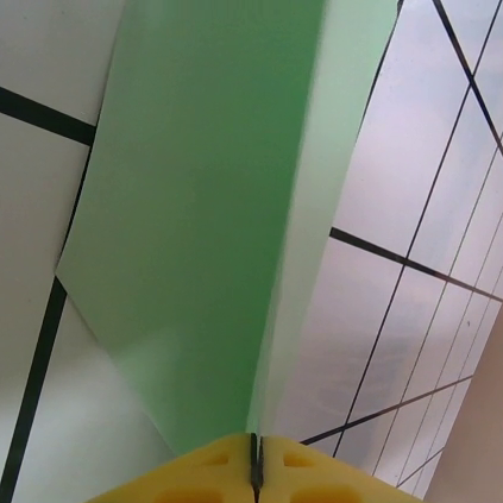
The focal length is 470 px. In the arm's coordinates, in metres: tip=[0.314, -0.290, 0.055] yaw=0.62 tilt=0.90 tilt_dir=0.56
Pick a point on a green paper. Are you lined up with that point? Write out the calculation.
Green paper: pixel (171, 261)
Spot straight below the gripper: (124, 374)
Offset right in the image ≈ 0.016 m
Offset up in the image ≈ 0.027 m
Image right, in the arm's axes = (cos(yaw), sin(yaw)) = (cos(0.62), sin(0.62)) = (0.814, 0.581)
Image up, in the arm's axes = (-sin(yaw), cos(yaw)) = (-0.581, 0.814)
Move = offset right × image right + offset up × image up = 0.016 × (0.814, 0.581) + 0.027 × (-0.581, 0.814) = (-0.003, 0.031) m
Goal = tip + move = (0.314, -0.290) + (-0.003, 0.031) = (0.311, -0.259) m
Distance to move = √((-0.003)² + 0.031²) = 0.031 m
Lined up (within 0.02 m)? 0.031 ≥ 0.02, so no
